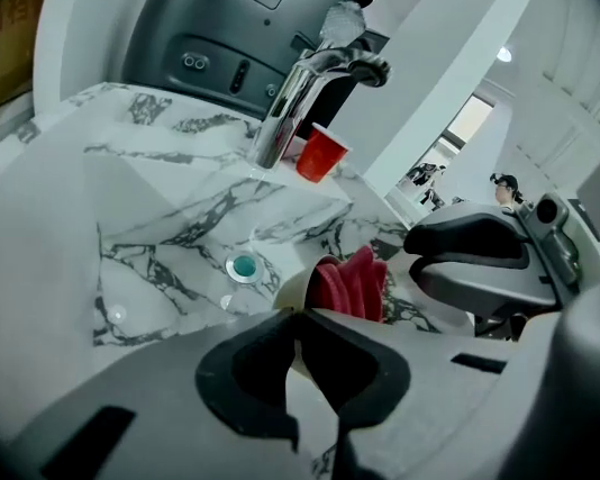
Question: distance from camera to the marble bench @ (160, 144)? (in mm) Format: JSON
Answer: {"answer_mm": 129}

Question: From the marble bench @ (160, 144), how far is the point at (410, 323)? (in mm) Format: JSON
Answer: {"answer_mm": 421}

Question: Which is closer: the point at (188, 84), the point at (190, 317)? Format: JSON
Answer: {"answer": "point at (190, 317)"}

